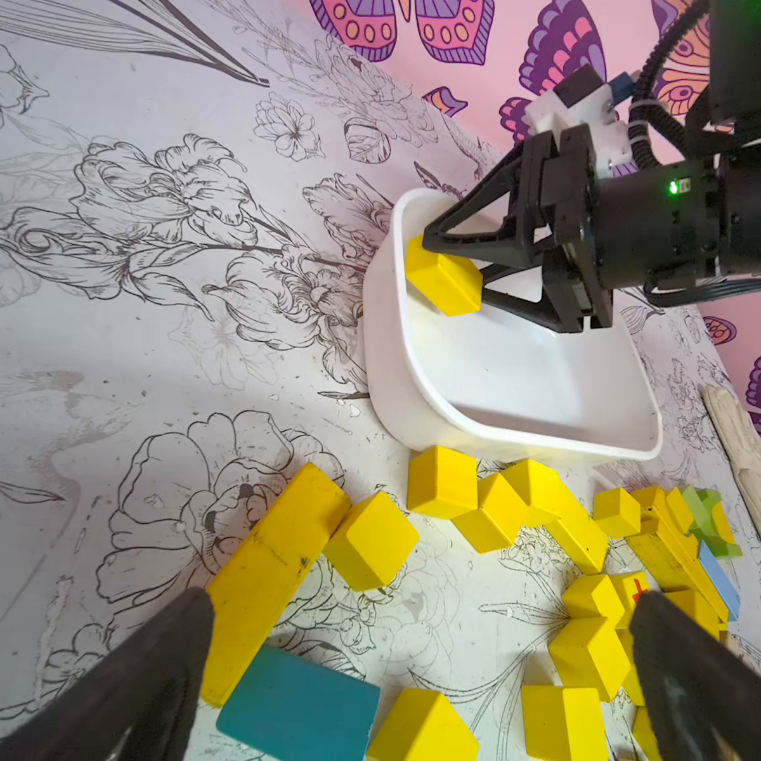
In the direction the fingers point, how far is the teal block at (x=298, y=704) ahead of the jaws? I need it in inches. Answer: About 1.1 in
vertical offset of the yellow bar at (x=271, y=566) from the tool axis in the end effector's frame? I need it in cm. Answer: Down by 6.2 cm
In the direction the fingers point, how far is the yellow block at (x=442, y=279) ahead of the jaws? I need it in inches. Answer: About 9.1 in
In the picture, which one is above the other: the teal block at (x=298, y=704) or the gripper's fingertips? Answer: The gripper's fingertips
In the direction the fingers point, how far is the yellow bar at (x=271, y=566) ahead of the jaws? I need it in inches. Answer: About 2.6 in
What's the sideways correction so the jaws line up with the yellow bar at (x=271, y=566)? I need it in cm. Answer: Left by 6.5 cm
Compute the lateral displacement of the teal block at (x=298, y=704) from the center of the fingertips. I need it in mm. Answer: Left by 47 mm
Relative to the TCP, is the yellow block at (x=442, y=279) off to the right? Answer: Yes
